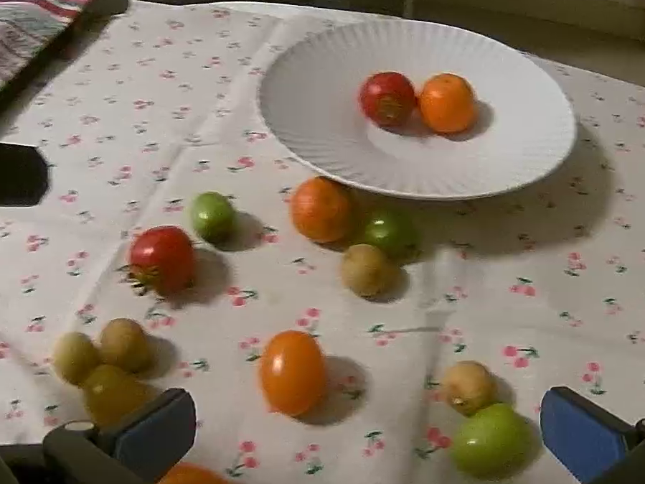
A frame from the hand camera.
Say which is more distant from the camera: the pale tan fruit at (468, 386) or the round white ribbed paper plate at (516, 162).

the round white ribbed paper plate

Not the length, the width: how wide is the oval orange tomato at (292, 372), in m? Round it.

0.03 m

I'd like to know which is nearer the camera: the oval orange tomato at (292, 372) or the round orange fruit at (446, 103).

the oval orange tomato

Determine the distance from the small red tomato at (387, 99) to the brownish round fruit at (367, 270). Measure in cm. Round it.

14 cm

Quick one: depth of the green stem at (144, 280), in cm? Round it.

26 cm

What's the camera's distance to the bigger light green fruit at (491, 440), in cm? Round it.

22 cm

